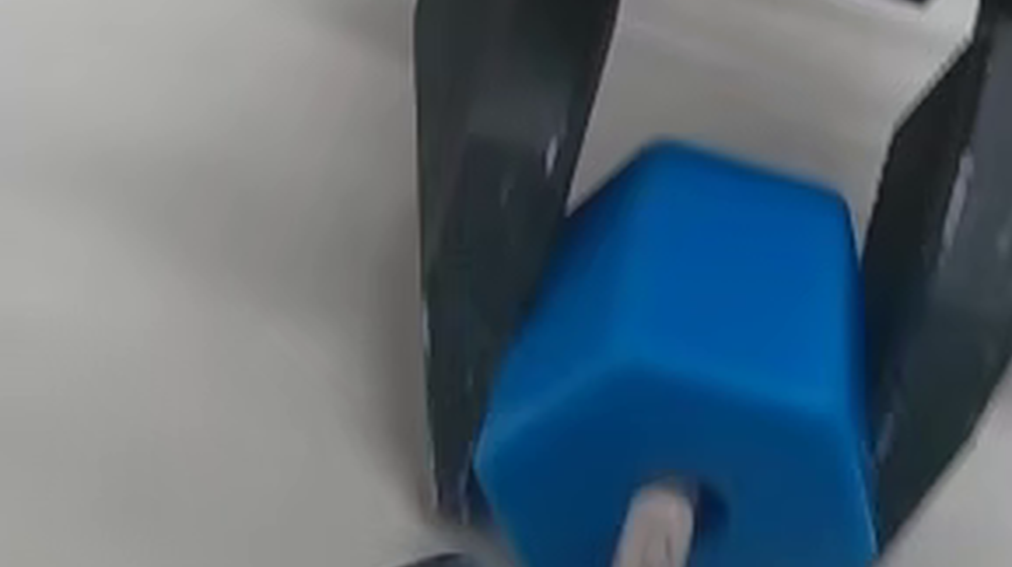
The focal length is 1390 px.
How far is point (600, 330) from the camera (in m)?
0.105
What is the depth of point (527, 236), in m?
0.116
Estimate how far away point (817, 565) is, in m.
0.110
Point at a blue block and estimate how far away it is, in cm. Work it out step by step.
Position in the image: (684, 348)
Opposite edges: (519, 343), (865, 447)
Apparent size = √((865 - 519)² + (447 - 343)²) = 361 px
True size ≈ 2.9 cm
Depth = focal length × true size / apparent size = 1390 × 2.9 / 361 = 11.2 cm
